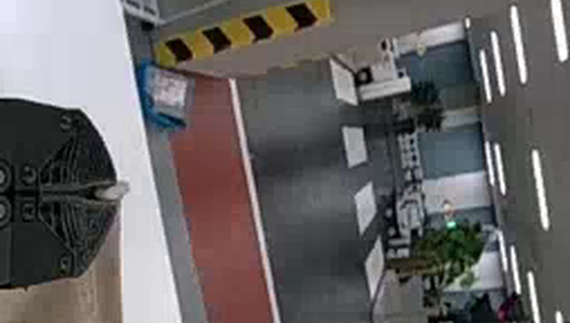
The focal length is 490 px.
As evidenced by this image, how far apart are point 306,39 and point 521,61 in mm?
6556

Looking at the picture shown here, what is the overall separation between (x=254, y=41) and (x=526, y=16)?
633.0 cm

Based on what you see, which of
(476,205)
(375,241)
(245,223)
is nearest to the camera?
(245,223)

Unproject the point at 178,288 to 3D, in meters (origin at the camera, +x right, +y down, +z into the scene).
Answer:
(-0.450, 0.535, 2.010)

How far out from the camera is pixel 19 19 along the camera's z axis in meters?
0.390

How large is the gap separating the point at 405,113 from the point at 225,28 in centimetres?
1125.3

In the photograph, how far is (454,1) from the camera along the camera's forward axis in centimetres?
211.6

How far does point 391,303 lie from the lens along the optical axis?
7.628 m

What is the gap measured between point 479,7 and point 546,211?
20.895 feet

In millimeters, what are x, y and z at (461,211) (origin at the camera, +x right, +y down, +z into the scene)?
(4503, 1306, 12465)

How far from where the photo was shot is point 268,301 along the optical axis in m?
2.983

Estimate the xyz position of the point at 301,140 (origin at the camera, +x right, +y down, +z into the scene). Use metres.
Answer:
(0.150, -0.189, 4.491)

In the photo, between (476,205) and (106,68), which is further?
(476,205)

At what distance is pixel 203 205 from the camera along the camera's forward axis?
2.381 m

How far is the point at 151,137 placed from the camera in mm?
2045

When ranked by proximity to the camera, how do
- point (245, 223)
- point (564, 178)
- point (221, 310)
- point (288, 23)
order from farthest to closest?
point (564, 178) > point (245, 223) > point (221, 310) > point (288, 23)

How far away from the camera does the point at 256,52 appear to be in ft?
7.645

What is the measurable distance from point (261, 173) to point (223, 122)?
1.949 feet

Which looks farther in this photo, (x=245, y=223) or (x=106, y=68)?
(x=245, y=223)

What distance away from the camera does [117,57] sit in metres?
0.509

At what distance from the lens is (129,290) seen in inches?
17.77

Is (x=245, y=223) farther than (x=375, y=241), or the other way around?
(x=375, y=241)

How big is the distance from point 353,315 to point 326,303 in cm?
119.6
